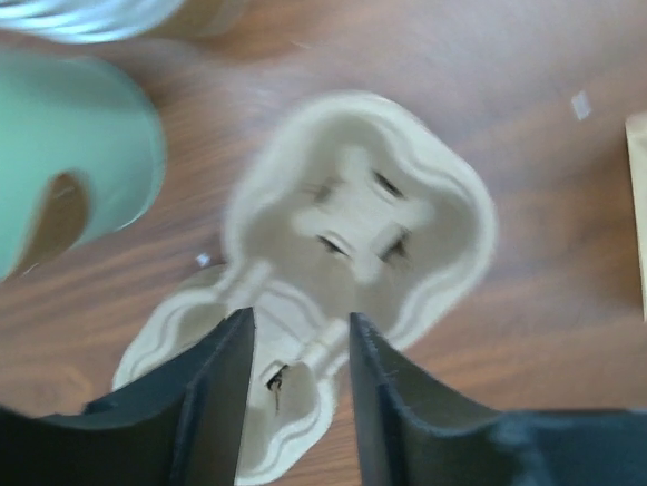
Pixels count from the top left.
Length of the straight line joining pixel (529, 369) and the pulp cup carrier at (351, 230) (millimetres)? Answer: 149 millimetres
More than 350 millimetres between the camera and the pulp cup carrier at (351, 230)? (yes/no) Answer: no
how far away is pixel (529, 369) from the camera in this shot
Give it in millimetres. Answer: 270 millimetres
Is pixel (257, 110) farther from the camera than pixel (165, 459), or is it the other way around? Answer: pixel (257, 110)
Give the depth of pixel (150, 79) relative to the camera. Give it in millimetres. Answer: 250 millimetres
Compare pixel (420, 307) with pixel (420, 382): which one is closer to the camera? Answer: pixel (420, 382)
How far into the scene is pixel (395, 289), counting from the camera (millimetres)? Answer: 201 millimetres
